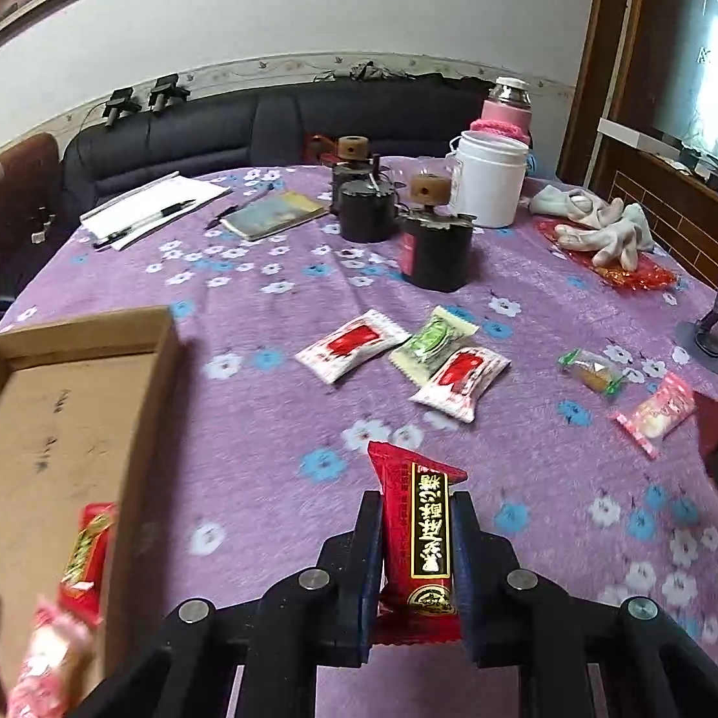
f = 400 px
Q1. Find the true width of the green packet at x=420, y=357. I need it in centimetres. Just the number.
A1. 2.5

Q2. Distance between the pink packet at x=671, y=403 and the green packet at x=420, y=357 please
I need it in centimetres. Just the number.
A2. 18.5

